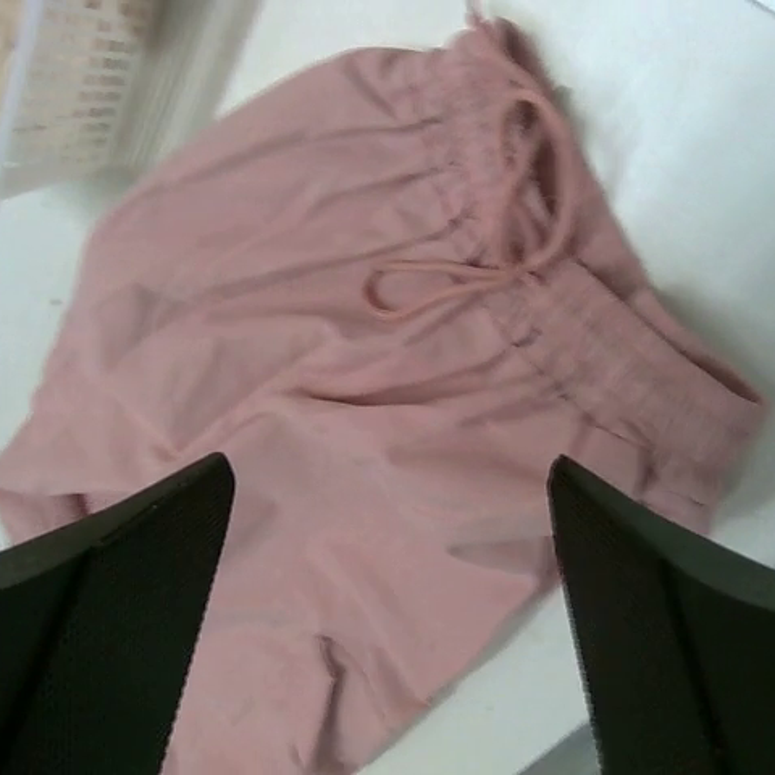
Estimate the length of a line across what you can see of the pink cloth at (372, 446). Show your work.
True span ≈ 31.8 cm
Opposite edges: (180, 154), (496, 634)
Span in the image = sqrt((496 - 180)^2 + (634 - 154)^2) = 575 px
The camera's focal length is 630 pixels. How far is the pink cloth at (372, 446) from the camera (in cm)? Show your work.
Distance = focal length * true span / span in the image = 630 * 31.8 / 575 = 34.8 cm
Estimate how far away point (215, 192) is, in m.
0.344
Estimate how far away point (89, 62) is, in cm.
35.1
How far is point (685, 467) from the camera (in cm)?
28.8
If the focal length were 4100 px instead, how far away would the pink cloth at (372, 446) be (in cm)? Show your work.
Distance = focal length * true span / span in the image = 4100 * 31.8 / 575 = 226.7 cm
